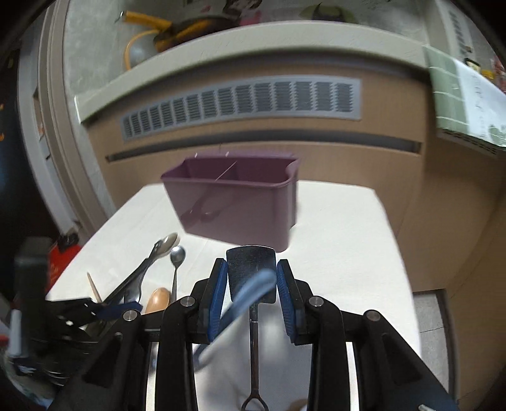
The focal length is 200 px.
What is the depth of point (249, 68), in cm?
28.9
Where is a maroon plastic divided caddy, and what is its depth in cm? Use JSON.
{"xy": [239, 199], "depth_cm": 21.9}
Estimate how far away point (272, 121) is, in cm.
34.3
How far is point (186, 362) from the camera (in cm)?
4.5
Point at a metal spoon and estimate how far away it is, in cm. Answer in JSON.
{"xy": [178, 254], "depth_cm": 27.4}
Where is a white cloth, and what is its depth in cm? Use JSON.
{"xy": [343, 248], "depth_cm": 24.4}
